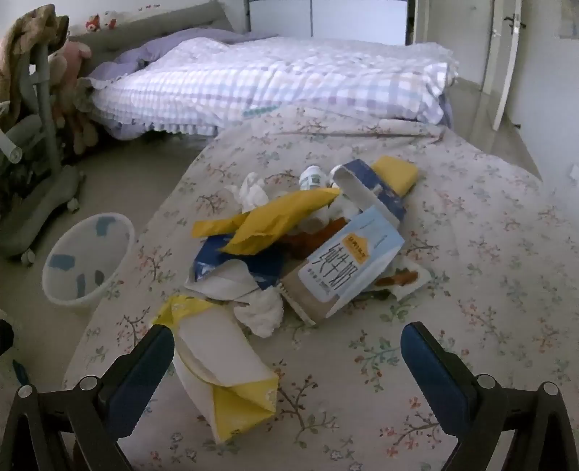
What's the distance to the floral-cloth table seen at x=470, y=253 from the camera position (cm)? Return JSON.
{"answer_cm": 25.8}
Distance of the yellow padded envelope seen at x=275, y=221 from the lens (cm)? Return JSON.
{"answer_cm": 21.8}
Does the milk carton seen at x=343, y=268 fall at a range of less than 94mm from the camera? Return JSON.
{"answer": false}
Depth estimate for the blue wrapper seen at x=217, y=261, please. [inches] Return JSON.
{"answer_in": 9.5}
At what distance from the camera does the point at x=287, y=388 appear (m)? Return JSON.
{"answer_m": 0.177}
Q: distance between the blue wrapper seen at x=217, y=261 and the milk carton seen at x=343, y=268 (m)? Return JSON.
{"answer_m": 0.123}
